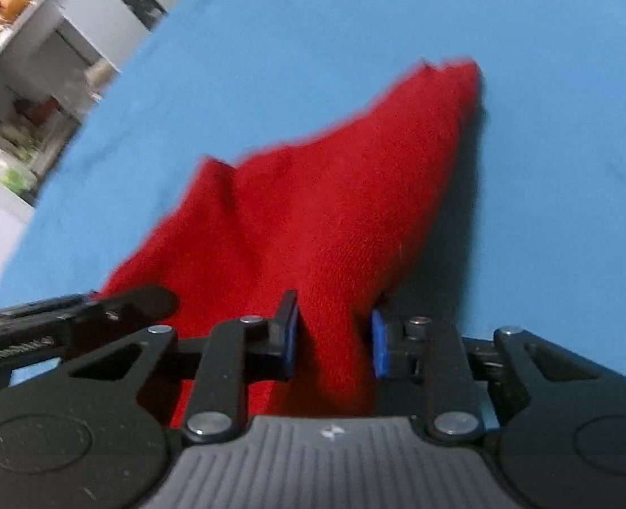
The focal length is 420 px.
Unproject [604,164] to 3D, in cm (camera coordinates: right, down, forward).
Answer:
(18.6, -5.4, 21.5)

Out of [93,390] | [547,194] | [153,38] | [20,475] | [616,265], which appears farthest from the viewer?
[153,38]

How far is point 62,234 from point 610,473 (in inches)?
27.21

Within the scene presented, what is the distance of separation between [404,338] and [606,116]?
9.85 inches

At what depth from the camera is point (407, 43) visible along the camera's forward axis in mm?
383

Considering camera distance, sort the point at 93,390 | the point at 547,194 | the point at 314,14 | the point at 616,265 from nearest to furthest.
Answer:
1. the point at 93,390
2. the point at 616,265
3. the point at 547,194
4. the point at 314,14

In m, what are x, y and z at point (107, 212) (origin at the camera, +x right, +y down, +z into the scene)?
(-0.287, -0.054, 0.531)

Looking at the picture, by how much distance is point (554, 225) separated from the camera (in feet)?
0.721

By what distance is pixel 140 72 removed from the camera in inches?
30.24

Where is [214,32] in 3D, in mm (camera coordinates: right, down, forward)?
(-187, -406, 681)

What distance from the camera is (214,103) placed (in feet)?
1.730

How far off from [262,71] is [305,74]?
0.088 meters

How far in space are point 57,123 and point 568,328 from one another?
1.393m

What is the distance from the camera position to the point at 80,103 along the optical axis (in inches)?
44.13

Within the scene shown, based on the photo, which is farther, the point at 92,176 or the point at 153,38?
the point at 153,38

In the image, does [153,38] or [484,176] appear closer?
[484,176]

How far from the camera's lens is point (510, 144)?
0.861ft

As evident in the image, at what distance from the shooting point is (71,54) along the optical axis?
3.638ft

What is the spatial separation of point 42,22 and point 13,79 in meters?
0.410

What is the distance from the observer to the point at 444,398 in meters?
0.066

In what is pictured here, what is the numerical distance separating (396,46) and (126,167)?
0.414 metres

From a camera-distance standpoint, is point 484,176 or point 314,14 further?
point 314,14

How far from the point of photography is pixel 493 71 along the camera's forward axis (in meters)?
0.302
